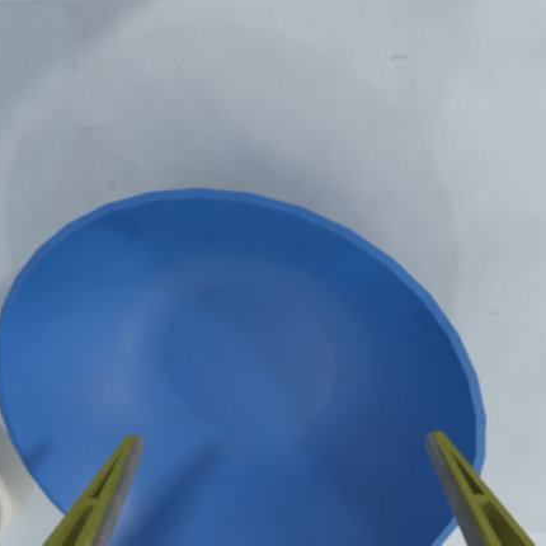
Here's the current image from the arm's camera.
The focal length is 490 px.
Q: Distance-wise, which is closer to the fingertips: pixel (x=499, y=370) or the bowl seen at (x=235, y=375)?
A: the bowl
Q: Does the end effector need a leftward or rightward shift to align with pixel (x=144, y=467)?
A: left
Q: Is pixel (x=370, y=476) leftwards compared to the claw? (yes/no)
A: no
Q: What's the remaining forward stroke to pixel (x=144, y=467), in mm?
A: 63mm
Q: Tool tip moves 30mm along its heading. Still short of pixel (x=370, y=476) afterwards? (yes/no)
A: yes
